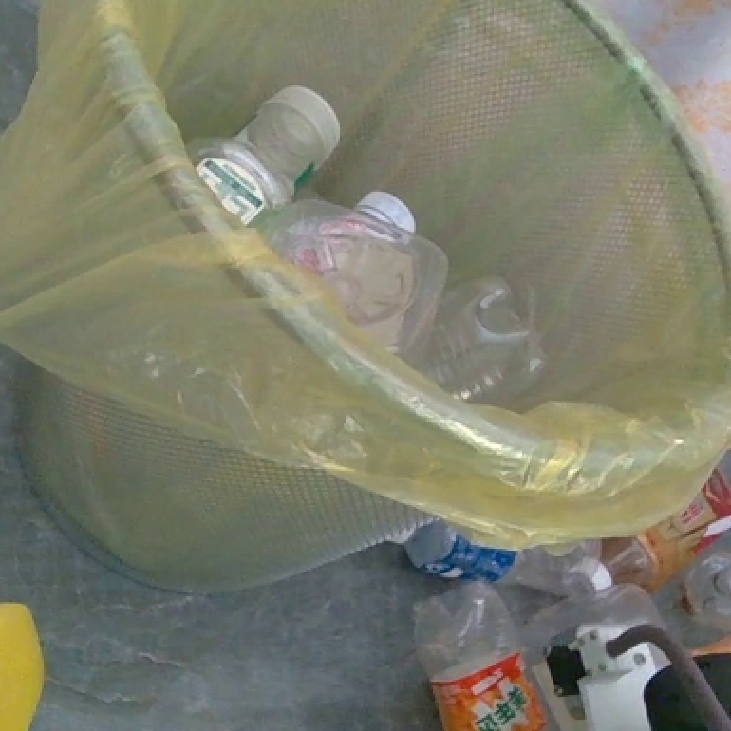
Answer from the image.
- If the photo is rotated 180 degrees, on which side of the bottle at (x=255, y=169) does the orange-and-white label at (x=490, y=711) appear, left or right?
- Left.
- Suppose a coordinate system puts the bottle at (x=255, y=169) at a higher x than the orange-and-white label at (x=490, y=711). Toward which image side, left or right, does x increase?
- Left.
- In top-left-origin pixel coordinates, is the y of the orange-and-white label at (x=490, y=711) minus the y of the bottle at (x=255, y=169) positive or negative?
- Positive.
